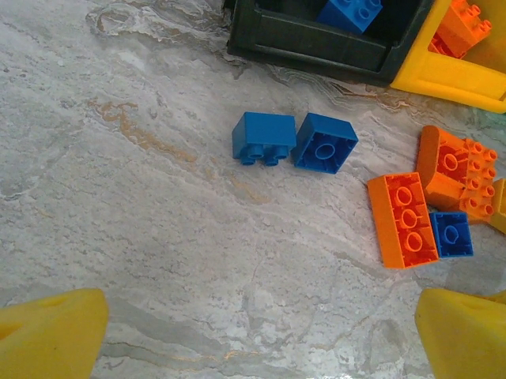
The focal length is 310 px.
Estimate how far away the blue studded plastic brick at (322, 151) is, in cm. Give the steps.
Physical span ≈ 3.6 cm
Opposite edges: (318, 171), (331, 118)
Span in pixels = √((331 − 318)² + (171 − 118)²) = 55 px
Depth = focal length × physical span / span in pixels = 310 × 3.6 / 55 = 20.3 cm
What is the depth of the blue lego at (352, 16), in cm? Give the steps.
Physical span ≈ 3.9 cm
Opposite edges: (318, 16), (375, 16)
Span in pixels = 375 − 318 = 57 px
Depth = focal length × physical span / span in pixels = 310 × 3.9 / 57 = 21.2 cm
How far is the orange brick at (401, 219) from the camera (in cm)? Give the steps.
Physical span ≈ 6.3 cm
Opposite edges: (392, 174), (412, 266)
Span in pixels = √((412 − 392)² + (266 − 174)²) = 94 px
Depth = focal length × physical span / span in pixels = 310 × 6.3 / 94 = 20.8 cm
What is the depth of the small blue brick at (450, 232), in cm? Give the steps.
Physical span ≈ 3.2 cm
Opposite edges: (447, 212), (455, 256)
Span in pixels = √((455 − 447)² + (256 − 212)²) = 45 px
Depth = focal length × physical span / span in pixels = 310 × 3.2 / 45 = 22.0 cm
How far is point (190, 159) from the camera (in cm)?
19.5
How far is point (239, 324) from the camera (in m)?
0.184
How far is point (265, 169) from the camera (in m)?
0.210
